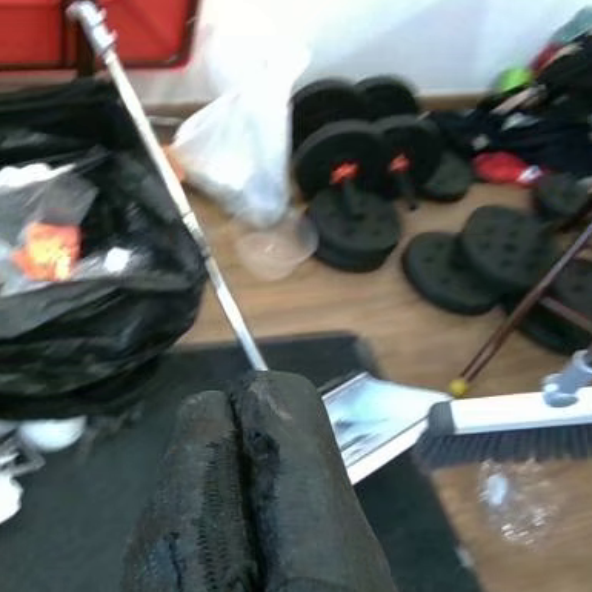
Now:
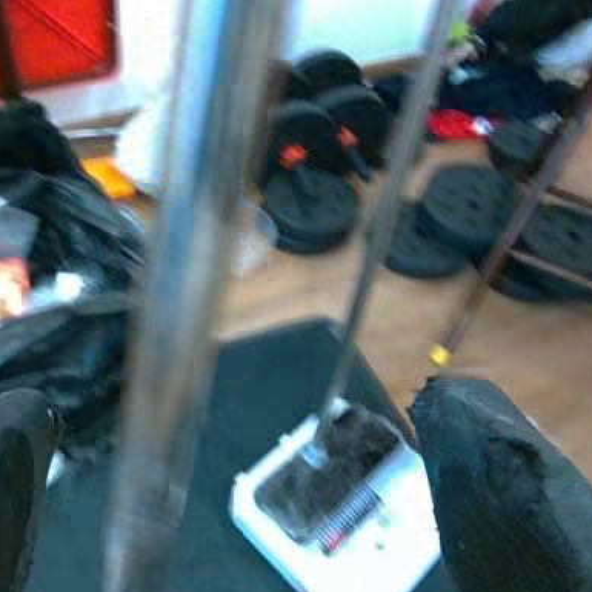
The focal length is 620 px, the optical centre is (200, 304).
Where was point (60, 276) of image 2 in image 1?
[112, 249]
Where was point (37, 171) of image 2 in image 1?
[103, 146]
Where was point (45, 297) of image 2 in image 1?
[93, 267]
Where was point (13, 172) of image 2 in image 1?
[79, 144]
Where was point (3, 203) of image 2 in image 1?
[67, 172]
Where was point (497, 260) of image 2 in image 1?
[526, 305]
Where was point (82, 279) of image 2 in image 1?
[129, 255]
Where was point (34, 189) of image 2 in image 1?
[97, 163]
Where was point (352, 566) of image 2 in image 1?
hidden
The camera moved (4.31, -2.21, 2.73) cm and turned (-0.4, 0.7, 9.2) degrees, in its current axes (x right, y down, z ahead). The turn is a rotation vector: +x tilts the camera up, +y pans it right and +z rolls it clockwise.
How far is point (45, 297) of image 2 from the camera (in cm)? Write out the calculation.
In image 1: (93, 267)
Lens distortion: small
With the camera's turn undone = (93, 267) rotated by (0.4, -0.7, -9.2) degrees = (80, 281)
Parallax in x = 80 - 45 = 35 px
Pixels from centre = 80 - 200 = -120 px
Depth = (focal length · move right - pixels from centre · move ahead) / parallax = (620 · 4.31 - (-120) · 2.73) / 35 = (2672.2 - (-327.6)) / 35 = 2999.8 / 35 = 85.7 cm
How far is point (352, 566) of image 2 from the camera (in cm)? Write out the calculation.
In image 1: hidden, so can't triangulate
Depth ≈ 79.4 cm
